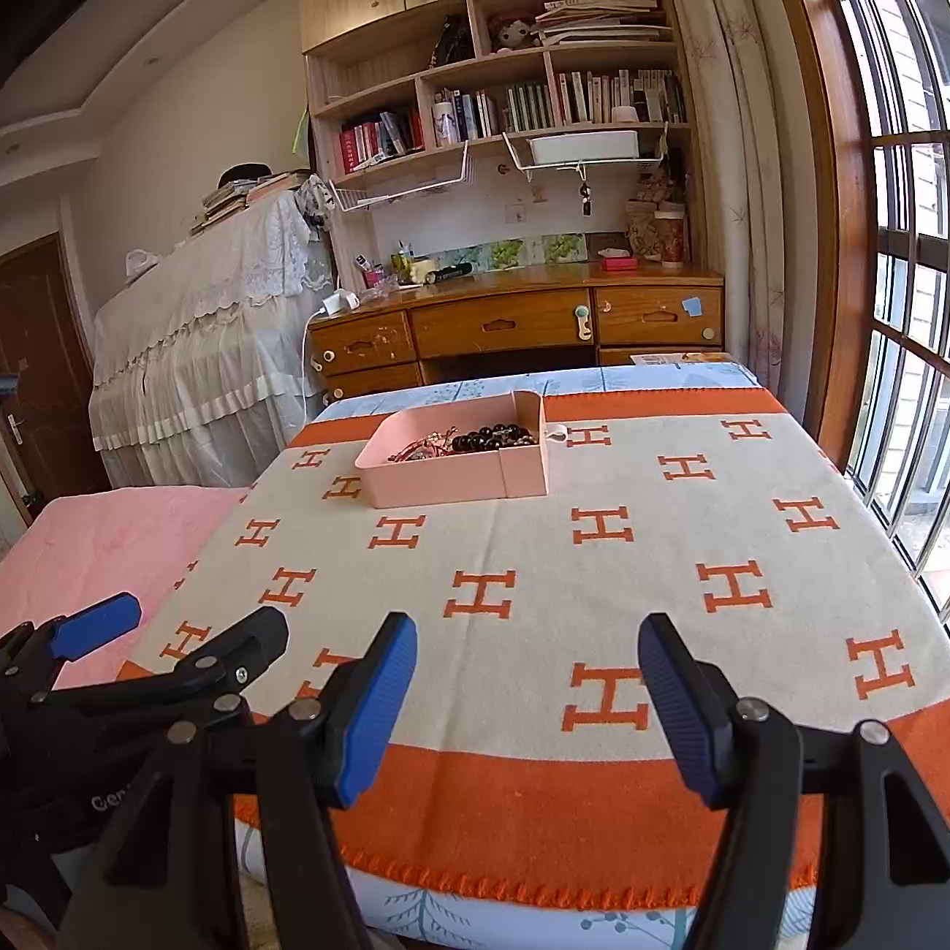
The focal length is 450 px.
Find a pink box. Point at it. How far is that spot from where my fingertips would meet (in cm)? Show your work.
Where the fingertips would meet: pixel (530, 626), depth ≈ 12.9 cm
Pink box: pixel (507, 473), depth ≈ 38.0 cm
Forward = object depth − fingertip depth = 38.0 − 12.9 = 25.1 cm
Right of the fingertips ≈ -1.8 cm
Down from the fingertips ≈ -6.2 cm
Total distance = √(forward² + right² + down²) = √(25.1² + (-1.8)² + (-6.2)²) = 25.9 cm
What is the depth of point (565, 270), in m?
1.244
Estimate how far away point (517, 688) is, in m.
0.240
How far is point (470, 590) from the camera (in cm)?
31.0
